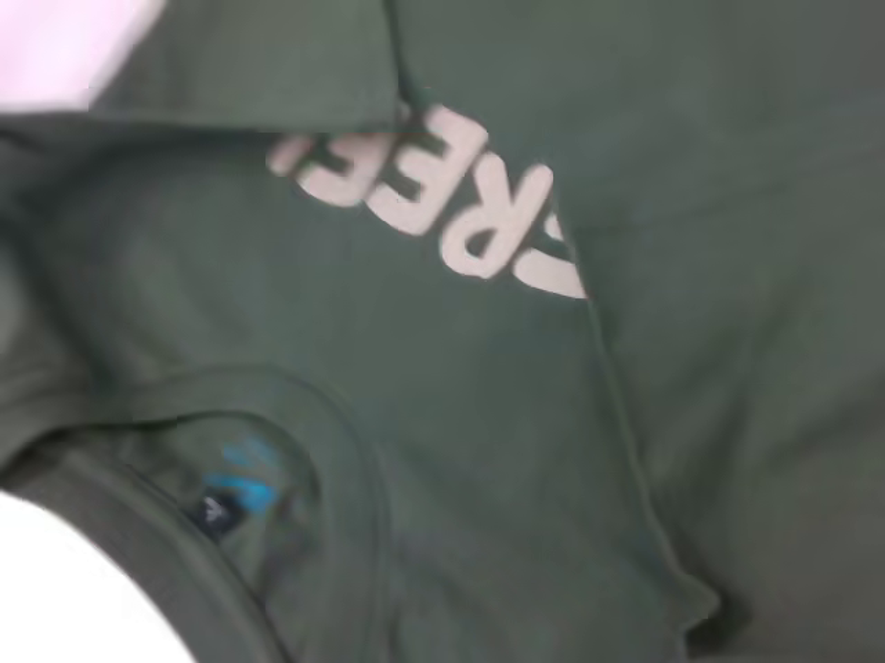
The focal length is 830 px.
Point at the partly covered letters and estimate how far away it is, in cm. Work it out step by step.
Location: (443, 200)
Endpoints: (422, 234), (479, 126)
Span in pixels = √((479 - 422)² + (234 - 126)²) = 122 px
Real span ≈ 5.0 cm
Distance from the camera = focal length × real span / span in pixels = 830 × 5.0 / 122 = 34.0 cm
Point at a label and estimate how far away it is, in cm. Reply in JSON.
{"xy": [228, 502], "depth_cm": 31.5}
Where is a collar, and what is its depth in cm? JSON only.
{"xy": [351, 457], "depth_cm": 30.2}
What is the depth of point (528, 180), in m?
0.318
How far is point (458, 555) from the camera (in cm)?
26.9
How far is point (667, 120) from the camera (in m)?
0.303
